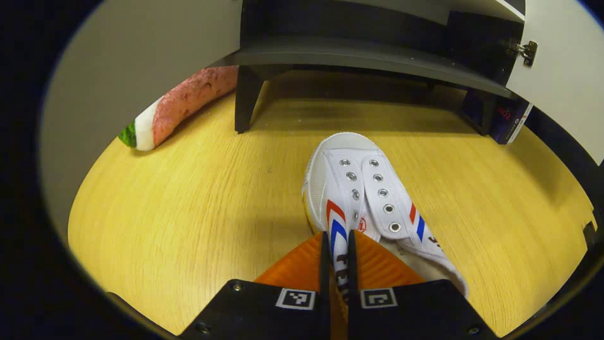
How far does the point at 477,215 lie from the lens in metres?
0.185

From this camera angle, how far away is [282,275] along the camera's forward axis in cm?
9.2

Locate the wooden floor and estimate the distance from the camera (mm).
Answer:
[187, 217], 208 mm

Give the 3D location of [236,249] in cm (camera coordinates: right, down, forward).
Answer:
(-6.8, 9.1, 18.4)

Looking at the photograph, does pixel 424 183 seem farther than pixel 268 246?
Yes

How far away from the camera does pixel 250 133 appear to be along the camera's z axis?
1.018 feet

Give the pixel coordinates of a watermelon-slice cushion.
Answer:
[178,106]

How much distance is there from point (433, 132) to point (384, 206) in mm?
257

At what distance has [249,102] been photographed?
27.6 centimetres

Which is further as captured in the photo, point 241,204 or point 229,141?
point 229,141

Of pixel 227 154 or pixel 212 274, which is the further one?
pixel 227 154

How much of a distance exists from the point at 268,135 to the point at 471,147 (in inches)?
14.44

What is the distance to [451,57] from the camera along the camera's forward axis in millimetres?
357

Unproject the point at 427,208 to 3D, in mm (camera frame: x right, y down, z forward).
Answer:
(146, 57, 204)

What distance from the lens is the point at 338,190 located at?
6.36 inches

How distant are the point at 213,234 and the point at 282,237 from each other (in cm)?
7.6

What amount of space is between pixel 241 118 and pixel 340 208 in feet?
0.725

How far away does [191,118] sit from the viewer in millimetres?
349

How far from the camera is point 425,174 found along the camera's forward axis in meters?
0.243
